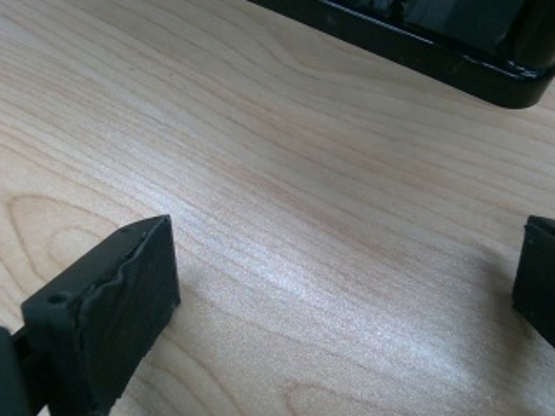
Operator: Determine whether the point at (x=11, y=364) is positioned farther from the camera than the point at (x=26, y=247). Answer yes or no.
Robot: No.
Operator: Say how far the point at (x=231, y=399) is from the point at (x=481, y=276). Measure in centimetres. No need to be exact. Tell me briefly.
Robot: Around 7 centimetres, point to point.
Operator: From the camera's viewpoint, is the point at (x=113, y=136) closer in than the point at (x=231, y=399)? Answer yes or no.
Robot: No.
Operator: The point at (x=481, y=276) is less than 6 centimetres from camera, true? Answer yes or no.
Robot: No.
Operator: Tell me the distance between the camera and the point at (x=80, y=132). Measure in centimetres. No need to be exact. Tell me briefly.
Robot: The camera is 13 centimetres from the point at (x=80, y=132).
